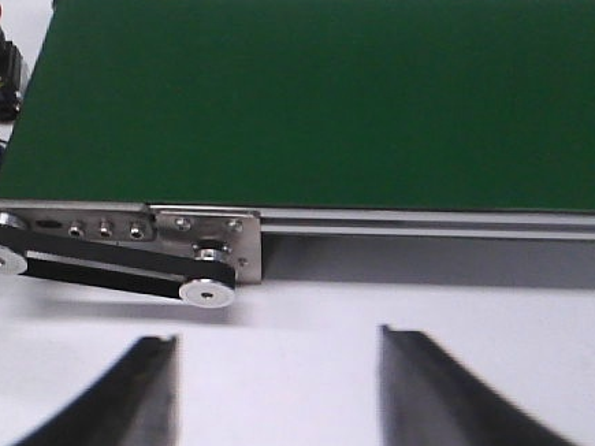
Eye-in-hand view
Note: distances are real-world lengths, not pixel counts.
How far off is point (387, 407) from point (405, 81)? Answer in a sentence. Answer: The distance is about 25.8 cm.
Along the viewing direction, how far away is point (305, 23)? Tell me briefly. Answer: About 37.5 cm.
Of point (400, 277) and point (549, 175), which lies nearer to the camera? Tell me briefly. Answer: Point (549, 175), I think.
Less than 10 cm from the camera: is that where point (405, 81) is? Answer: no
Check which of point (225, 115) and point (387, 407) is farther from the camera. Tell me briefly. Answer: Looks like point (225, 115).
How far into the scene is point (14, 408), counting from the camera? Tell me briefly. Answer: 32.9 cm or so.
